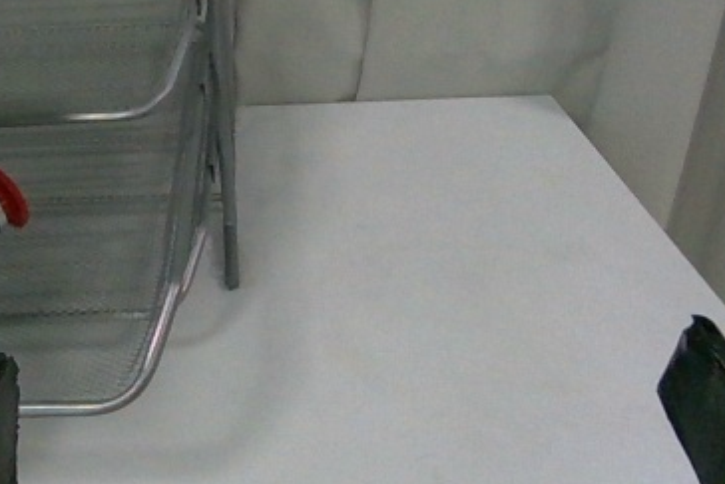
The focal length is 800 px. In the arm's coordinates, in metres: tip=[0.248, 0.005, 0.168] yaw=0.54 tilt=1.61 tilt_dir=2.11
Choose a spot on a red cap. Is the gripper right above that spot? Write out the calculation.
Red cap: at (2, 198)
Going straight down, the gripper lands: below the picture
Offset right in the picture ≈ -0.126 m
Offset up in the picture ≈ 0.247 m
Picture right, in the arm's axes = (cos(yaw), sin(yaw)) = (cos(0.54), sin(0.54)) = (0.858, 0.514)
Picture up, in the arm's axes = (-sin(yaw), cos(yaw)) = (-0.514, 0.858)
Move = offset right × picture right + offset up × picture up = -0.126 × (0.858, 0.514) + 0.247 × (-0.514, 0.858) = (-0.235, 0.147) m
Target = tip + move = (0.248, 0.005) + (-0.235, 0.147) = (0.013, 0.152) m
Length of the move = √((-0.235)² + 0.147²) = 0.277 m
Lined up (within 0.02 m)? 0.277 ≥ 0.02, so no
